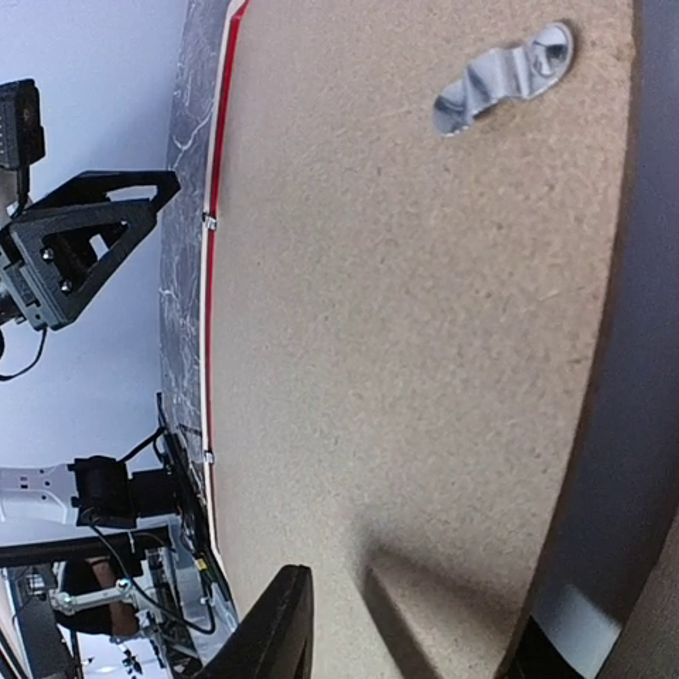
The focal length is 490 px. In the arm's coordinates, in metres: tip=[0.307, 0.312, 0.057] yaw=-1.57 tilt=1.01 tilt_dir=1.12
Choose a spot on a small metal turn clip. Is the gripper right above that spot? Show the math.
Small metal turn clip: at (522, 71)
Where the gripper would land: (411, 577)
Offset right in the image ≈ 0.030 m
Offset up in the image ≈ 0.095 m
Image right, in the arm's axes = (cos(yaw), sin(yaw)) = (cos(-1.57), sin(-1.57)) = (0.001, -1.000)
Image up, in the arm's axes = (-sin(yaw), cos(yaw)) = (1.000, 0.001)
Move = offset right × image right + offset up × image up = 0.030 × (0.001, -1.000) + 0.095 × (1.000, 0.001) = (0.095, -0.030) m
Target = tip + move = (0.307, 0.312) + (0.095, -0.030) = (0.402, 0.282) m
Length of the move = √(0.095² + (-0.030)²) = 0.100 m
Lined up (within 0.02 m)? 0.100 ≥ 0.02, so no
